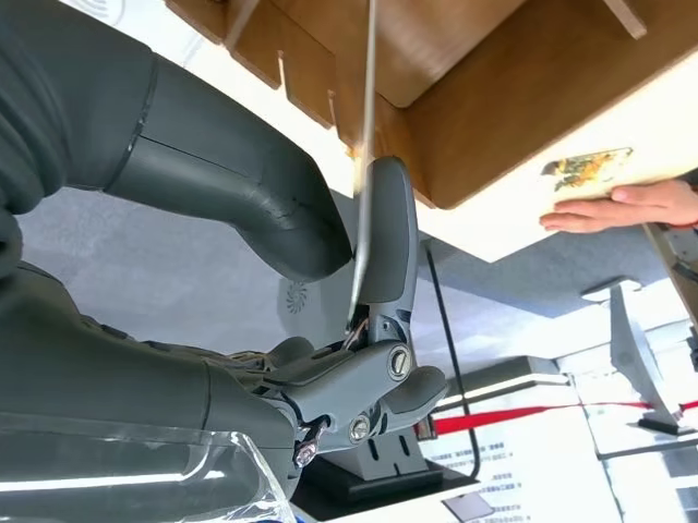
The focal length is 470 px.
1. Depth to point (613, 78), please. Use mm.
177
2. How much further away from here is point (112, 240) than point (387, 466)? Use mm.
933
3. the depth at point (638, 203)? Use mm.
517
4. Could you estimate how far point (494, 96) is from the camera? Use mm.
213
5. Tell me the distance between point (387, 466) and point (494, 96). Use mm.
1000
